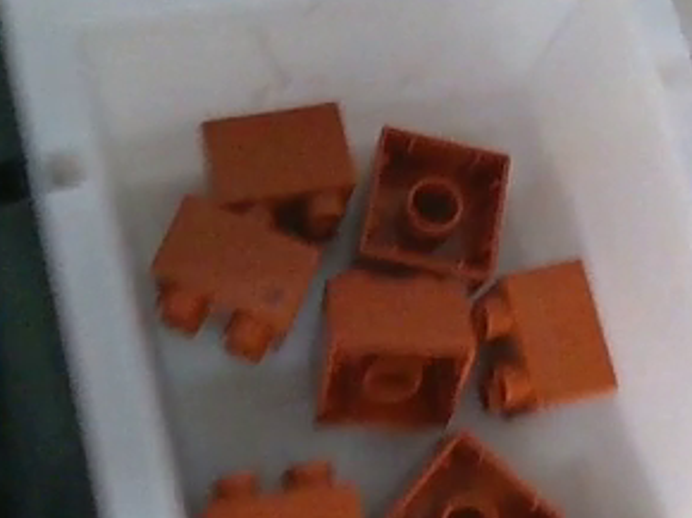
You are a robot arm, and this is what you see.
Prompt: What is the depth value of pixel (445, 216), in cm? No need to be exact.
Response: 22 cm

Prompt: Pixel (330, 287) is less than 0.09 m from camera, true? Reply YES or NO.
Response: NO

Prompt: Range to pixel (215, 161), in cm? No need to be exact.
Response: 21 cm

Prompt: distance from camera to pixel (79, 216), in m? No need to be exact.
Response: 0.16 m

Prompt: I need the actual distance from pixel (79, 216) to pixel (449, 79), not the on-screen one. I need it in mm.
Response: 97 mm

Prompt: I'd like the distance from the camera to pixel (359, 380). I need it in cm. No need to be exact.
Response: 21 cm

